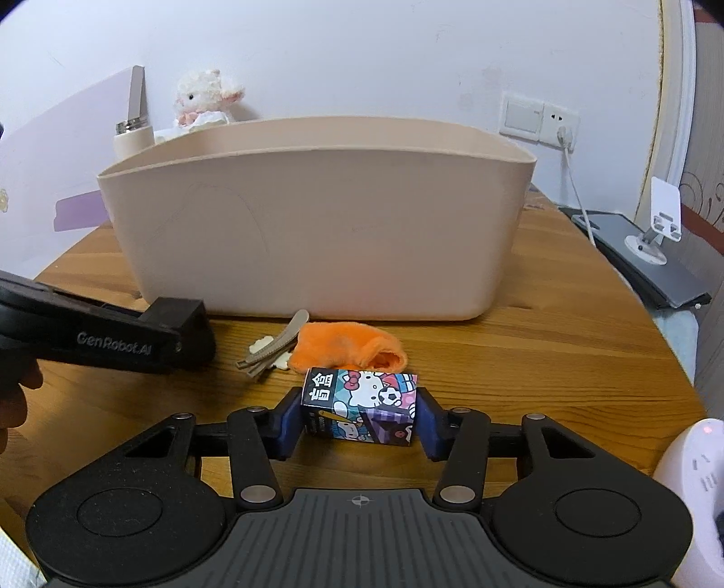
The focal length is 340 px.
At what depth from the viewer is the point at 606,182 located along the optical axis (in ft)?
1.870

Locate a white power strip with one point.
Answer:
(692,480)

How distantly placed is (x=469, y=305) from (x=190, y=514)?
0.638ft

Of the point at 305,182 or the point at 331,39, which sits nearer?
the point at 305,182

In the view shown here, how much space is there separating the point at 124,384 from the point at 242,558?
0.193m

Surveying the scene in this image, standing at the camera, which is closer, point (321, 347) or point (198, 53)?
point (321, 347)

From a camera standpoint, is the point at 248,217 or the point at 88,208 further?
the point at 88,208

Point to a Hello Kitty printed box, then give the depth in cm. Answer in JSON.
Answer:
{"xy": [359, 402], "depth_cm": 12.5}

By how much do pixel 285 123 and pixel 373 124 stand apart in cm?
9.1

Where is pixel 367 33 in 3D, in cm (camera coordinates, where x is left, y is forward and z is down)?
(-0.7, 46.0, -52.5)

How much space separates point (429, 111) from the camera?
550 mm

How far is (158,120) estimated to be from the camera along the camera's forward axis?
57.7 centimetres

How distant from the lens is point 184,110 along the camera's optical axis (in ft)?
1.550

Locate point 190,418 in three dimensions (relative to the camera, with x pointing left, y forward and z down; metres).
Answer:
(0.050, 0.085, 0.029)

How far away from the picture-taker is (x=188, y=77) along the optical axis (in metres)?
0.447

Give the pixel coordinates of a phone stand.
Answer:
(655, 226)

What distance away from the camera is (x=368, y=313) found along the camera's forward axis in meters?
0.211

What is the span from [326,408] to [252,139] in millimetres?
306

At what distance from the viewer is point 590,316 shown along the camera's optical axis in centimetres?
24.2

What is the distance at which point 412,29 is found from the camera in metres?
0.446
